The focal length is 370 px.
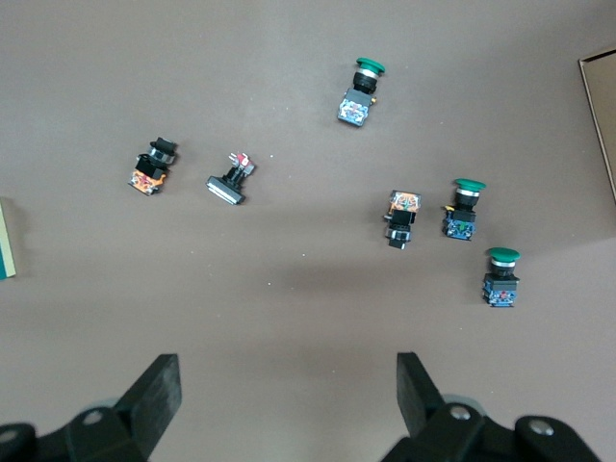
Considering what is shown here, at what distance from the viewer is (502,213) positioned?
51.6 cm

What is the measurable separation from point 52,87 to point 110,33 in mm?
112

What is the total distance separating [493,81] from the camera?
481 millimetres

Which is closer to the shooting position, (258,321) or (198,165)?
(198,165)

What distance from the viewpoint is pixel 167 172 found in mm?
526

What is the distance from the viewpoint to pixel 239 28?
0.48m

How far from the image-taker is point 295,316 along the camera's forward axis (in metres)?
0.56

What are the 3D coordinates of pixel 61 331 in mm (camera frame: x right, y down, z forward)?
(-398, 158, 588)

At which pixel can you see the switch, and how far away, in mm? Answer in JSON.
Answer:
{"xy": [5, 253], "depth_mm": 555}

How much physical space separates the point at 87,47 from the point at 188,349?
0.46 metres

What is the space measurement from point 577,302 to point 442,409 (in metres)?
0.55

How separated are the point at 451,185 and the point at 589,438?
0.46 metres

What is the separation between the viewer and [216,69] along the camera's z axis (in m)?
0.50

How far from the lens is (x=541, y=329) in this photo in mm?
548

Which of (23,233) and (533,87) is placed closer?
(533,87)

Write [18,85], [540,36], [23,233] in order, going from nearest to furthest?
[540,36], [18,85], [23,233]

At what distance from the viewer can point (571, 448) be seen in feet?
0.29

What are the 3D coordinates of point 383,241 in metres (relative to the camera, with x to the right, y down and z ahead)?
(0.104, 0.012, 0.532)
